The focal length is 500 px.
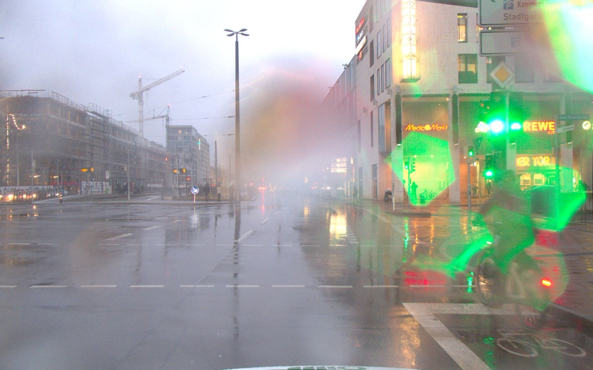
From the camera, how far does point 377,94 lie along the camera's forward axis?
50.8m

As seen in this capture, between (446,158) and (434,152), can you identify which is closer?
(434,152)

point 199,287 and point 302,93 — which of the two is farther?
point 302,93

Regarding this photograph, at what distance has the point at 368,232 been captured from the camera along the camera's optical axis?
5591cm

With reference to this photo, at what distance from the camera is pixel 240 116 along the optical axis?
148 ft

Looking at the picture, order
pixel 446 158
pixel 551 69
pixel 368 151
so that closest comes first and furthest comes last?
pixel 551 69, pixel 446 158, pixel 368 151

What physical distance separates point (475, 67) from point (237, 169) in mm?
36006

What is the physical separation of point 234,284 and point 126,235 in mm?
8070

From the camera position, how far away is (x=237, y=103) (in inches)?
1775

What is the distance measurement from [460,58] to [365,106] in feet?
154

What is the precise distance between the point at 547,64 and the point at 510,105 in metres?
37.6

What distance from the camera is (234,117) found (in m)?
45.0

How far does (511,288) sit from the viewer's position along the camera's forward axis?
541 cm

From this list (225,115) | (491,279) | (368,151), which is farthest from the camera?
(368,151)

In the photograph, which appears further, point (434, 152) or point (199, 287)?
point (434, 152)

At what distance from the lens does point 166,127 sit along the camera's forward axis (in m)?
37.8

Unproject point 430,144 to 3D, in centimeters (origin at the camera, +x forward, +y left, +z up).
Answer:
(4821, -1244, 346)

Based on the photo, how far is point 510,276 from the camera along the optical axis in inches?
213

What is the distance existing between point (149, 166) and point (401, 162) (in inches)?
855

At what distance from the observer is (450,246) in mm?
12299

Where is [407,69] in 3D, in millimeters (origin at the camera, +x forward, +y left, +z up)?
(10627, -2259, 2280)

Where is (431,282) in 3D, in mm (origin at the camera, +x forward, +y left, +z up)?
(7733, -2017, -1485)

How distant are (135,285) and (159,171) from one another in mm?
31895
